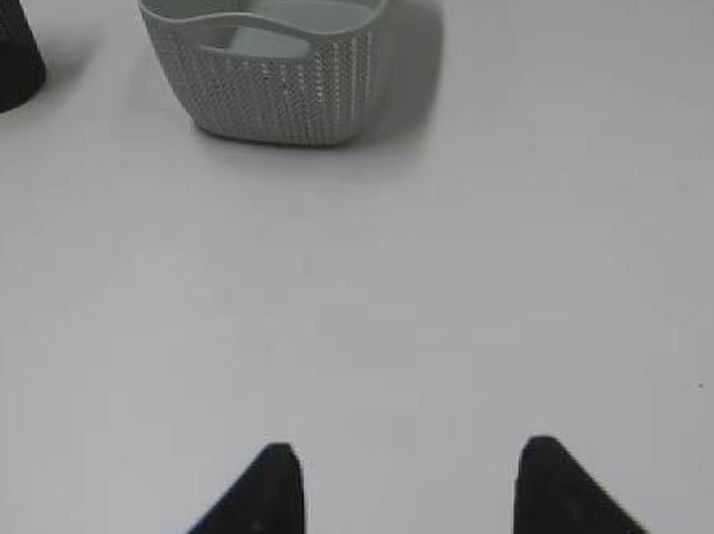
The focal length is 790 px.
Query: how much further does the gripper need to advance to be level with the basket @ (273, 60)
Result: Roughly 37.7cm
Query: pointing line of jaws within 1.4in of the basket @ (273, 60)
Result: Nope
